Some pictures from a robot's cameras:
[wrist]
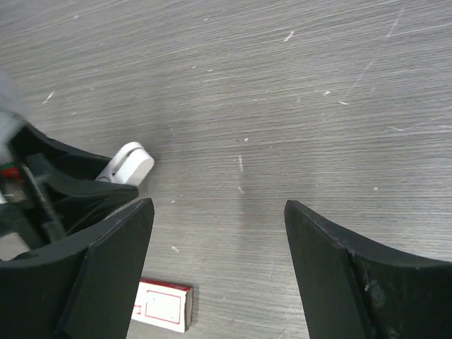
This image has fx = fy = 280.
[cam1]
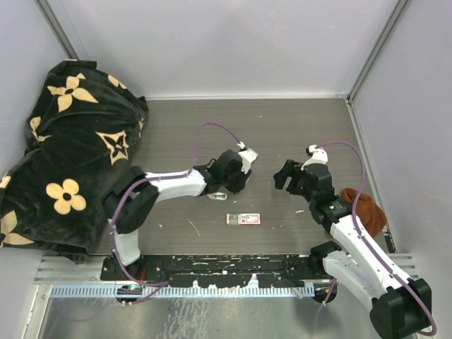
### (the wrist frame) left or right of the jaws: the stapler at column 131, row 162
left

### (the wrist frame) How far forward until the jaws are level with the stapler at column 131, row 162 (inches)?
about 4.0 inches

